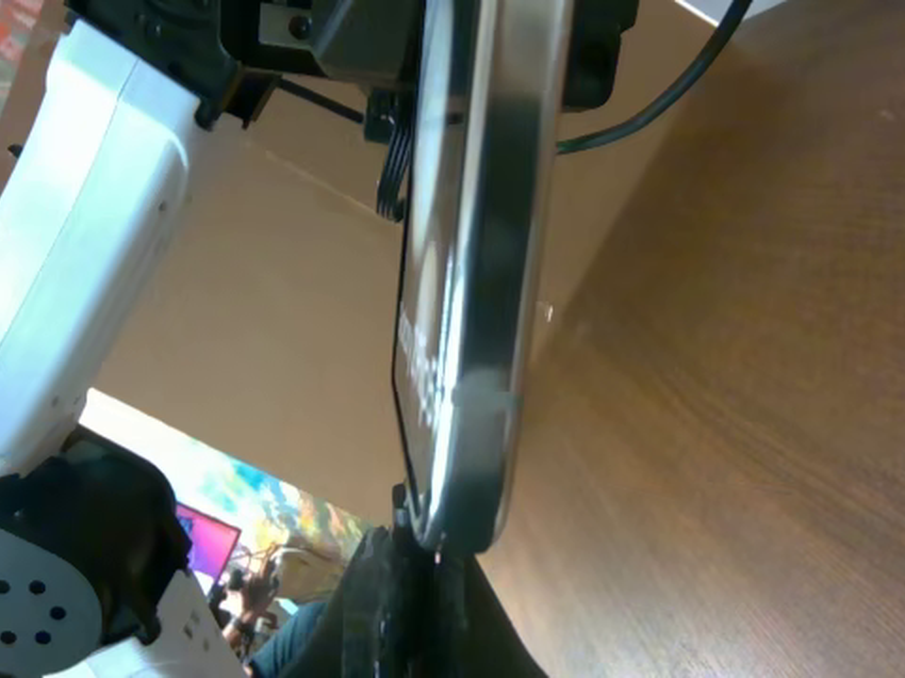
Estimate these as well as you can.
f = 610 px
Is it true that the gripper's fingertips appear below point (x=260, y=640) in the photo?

No.

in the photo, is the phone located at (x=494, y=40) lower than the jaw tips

No.

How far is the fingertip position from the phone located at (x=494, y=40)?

7.5 centimetres.

